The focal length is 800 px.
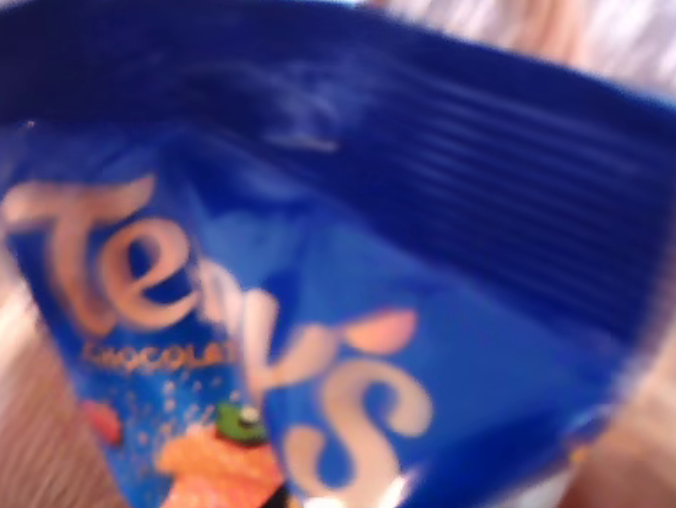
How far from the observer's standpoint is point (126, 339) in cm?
11.9

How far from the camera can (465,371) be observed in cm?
8.2

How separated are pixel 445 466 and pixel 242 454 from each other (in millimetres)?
47

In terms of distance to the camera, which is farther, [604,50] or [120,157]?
[604,50]

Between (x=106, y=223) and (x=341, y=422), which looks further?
(x=106, y=223)

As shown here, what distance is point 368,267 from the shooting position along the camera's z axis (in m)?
0.09

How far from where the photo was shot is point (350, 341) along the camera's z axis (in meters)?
0.09

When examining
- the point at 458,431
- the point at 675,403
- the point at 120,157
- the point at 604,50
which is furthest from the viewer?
the point at 604,50

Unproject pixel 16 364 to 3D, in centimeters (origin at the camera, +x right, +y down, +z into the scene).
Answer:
(-9.0, 3.1, 21.6)

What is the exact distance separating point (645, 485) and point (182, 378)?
4.32 inches

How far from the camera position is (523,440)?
7.7 centimetres

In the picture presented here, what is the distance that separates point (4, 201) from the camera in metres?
0.12

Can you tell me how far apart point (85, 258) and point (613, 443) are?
0.12 metres

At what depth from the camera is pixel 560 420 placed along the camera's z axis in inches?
3.03

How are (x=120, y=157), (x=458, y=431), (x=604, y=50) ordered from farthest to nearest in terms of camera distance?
(x=604, y=50)
(x=120, y=157)
(x=458, y=431)

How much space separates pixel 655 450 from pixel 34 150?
0.14m

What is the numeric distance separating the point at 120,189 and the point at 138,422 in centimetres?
3.7

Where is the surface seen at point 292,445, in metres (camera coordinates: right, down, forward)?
(-0.005, 0.020, 0.084)

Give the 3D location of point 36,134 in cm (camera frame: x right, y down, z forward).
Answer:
(-4.3, -1.7, 11.2)

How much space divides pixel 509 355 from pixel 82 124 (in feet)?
0.22

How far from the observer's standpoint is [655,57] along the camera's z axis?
1.636 feet

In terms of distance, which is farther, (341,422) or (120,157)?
(120,157)

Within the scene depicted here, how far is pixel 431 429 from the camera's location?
0.260ft
